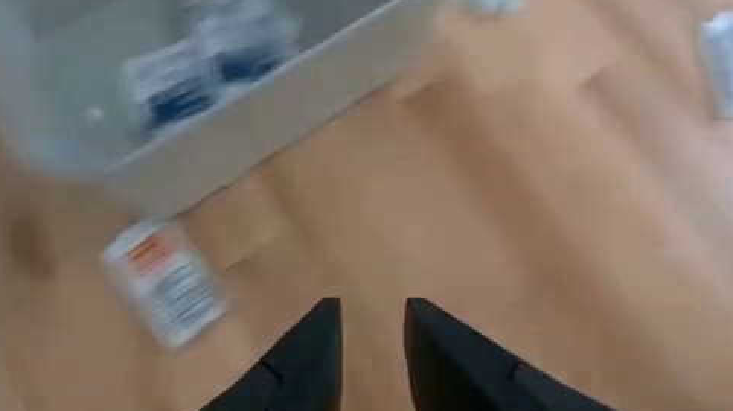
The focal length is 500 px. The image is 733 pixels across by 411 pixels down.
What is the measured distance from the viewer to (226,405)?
5.9cm

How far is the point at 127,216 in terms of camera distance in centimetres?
23.0

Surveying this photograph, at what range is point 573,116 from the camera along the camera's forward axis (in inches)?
10.94

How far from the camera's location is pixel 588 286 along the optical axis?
0.248 meters

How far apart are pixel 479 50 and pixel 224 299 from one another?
7.54 inches

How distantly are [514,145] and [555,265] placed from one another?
0.216ft

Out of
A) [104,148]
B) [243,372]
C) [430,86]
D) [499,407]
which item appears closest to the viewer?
[499,407]

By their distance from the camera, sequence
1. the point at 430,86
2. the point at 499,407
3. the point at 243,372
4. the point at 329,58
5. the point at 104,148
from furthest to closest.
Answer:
the point at 430,86
the point at 104,148
the point at 243,372
the point at 329,58
the point at 499,407

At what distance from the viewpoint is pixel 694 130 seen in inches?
11.20

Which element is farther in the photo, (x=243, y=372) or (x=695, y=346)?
(x=695, y=346)

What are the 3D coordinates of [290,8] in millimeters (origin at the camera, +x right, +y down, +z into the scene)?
(-42, -108, 274)

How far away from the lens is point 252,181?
0.798ft

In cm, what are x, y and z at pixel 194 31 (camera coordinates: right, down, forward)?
(-8.9, -9.0, 25.4)

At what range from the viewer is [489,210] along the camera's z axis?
254 millimetres

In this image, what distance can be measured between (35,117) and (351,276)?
17.7 cm

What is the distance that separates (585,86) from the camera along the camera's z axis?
285mm

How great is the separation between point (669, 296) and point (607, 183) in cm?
6.3

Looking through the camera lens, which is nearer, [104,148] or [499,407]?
[499,407]

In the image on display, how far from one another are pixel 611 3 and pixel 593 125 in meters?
0.083

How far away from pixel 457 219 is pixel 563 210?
0.182 feet

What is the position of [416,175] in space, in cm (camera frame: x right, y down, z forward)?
(2.5, -1.5, 25.5)

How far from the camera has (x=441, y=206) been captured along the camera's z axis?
252 mm
